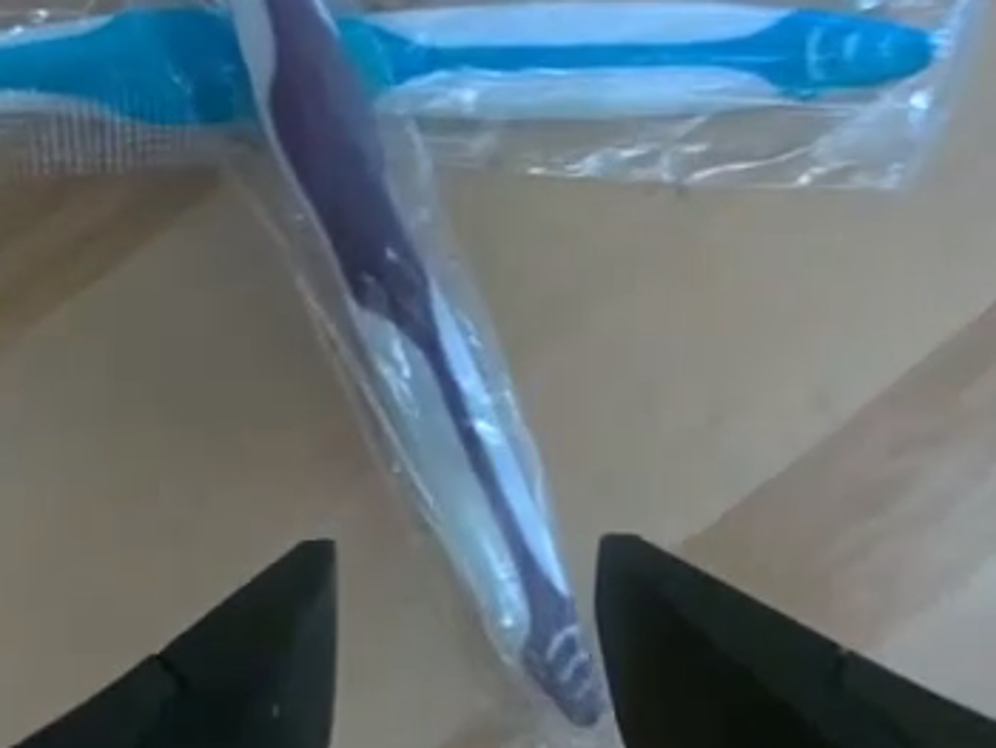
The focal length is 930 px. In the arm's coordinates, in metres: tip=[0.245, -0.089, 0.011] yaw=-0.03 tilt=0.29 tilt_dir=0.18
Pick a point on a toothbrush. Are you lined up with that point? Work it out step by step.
Toothbrush: pixel (422, 368)
Where the gripper would land: (437, 512)
Error right in the image ≈ -0.004 m
Error up in the image ≈ 0.022 m
Image right, in the arm's axes = (cos(yaw), sin(yaw)) = (cos(-0.03), sin(-0.03)) = (1.000, -0.030)
Image up, in the arm's axes = (-sin(yaw), cos(yaw)) = (0.030, 1.000)
Move = error right × image right + error up × image up = -0.004 × (1.000, -0.030) + 0.022 × (0.030, 1.000) = (-0.003, 0.022) m
Target = tip + move = (0.245, -0.089) + (-0.003, 0.022) = (0.242, -0.067) m
Distance to move = √((-0.003)² + 0.022²) = 0.022 m
Lined up (within 0.02 m)? 0.022 ≥ 0.02, so no
